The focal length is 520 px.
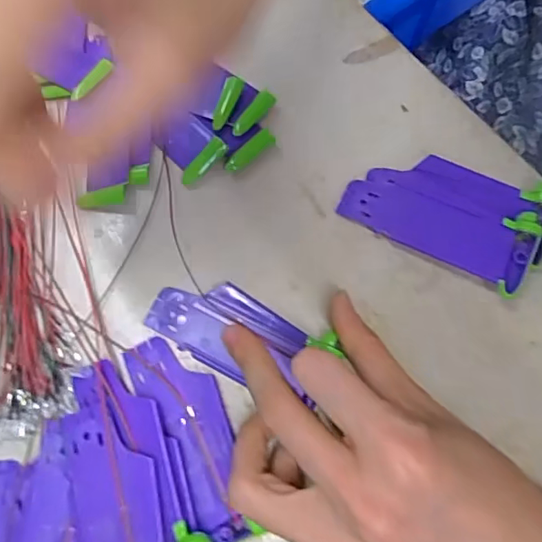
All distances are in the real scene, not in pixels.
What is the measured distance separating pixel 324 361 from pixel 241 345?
0.155ft

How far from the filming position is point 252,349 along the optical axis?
243 millimetres

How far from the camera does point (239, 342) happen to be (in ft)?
0.824

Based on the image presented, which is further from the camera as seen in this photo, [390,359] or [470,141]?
[470,141]

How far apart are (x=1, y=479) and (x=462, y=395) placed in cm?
21.1

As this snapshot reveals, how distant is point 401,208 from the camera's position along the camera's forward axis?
275 mm

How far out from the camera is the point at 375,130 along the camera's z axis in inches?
11.28

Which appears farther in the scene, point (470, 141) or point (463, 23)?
point (463, 23)

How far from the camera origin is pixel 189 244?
27.2 cm

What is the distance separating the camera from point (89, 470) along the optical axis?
0.235 m

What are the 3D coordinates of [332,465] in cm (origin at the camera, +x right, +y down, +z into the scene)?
(2.0, 6.6, 20.6)

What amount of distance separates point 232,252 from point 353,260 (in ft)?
0.205

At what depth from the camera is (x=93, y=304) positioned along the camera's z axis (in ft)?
0.857

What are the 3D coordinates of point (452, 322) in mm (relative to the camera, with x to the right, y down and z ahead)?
(85, 21, 270)

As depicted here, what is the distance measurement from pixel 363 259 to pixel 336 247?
0.015m

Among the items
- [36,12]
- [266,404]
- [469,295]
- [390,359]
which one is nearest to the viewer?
[36,12]

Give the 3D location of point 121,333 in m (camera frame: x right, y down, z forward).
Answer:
(-0.075, 0.029, 0.260)

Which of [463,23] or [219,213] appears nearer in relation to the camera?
[219,213]

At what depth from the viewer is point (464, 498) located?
0.668 feet

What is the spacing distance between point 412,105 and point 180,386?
0.195m

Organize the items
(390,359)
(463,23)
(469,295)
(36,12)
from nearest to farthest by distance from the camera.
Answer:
(36,12), (390,359), (469,295), (463,23)

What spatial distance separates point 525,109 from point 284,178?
0.227 m

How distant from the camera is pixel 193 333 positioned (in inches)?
10.30
